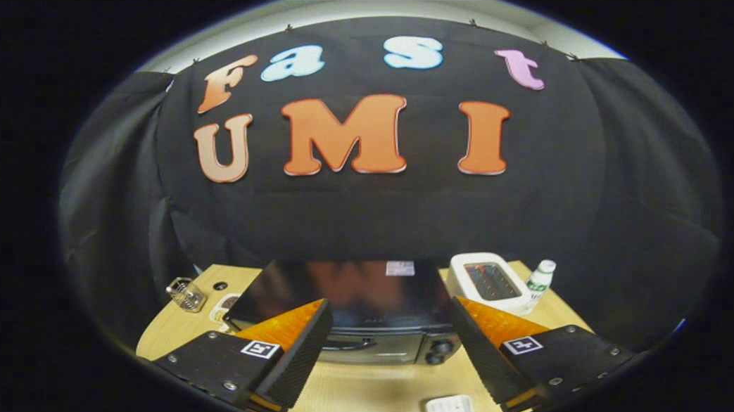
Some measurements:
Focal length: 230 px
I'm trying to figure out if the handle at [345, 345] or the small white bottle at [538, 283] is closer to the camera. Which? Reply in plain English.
It looks like the handle is nearer.
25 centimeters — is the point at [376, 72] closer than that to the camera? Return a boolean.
false
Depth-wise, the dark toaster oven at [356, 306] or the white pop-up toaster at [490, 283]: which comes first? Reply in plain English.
Going with the dark toaster oven.
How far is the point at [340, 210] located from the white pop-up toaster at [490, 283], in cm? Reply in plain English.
Around 50.4 centimeters.
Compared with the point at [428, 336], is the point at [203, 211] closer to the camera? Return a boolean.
false
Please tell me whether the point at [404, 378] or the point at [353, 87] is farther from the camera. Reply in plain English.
The point at [353, 87] is the more distant one.
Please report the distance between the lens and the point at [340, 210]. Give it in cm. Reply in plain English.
Looks like 73.5 centimeters.
